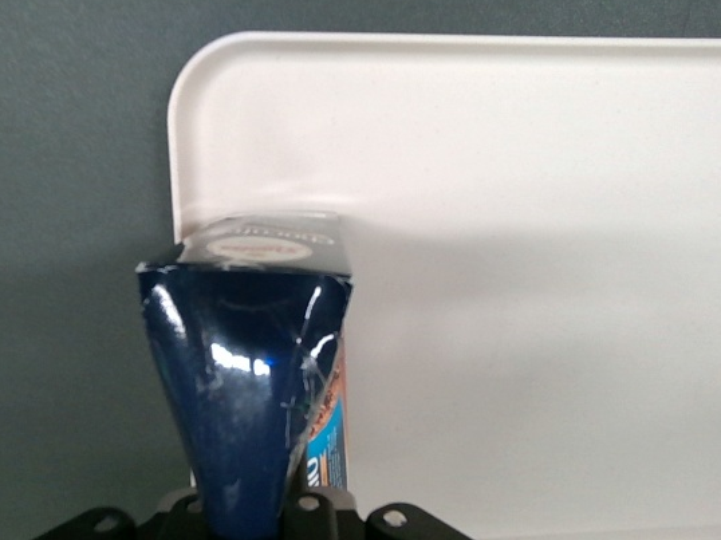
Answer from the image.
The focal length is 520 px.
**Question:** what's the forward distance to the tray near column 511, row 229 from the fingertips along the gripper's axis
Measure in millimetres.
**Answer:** Around 87 millimetres

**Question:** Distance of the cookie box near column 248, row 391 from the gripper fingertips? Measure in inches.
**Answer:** Around 2.9 inches

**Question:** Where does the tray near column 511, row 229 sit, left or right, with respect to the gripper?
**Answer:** Right

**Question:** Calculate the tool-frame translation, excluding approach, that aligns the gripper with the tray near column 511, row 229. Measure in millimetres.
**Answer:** 111 millimetres to the right, then 66 millimetres up

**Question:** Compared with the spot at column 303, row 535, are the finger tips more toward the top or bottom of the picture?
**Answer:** Top

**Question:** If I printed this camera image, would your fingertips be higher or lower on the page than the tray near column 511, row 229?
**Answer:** Lower

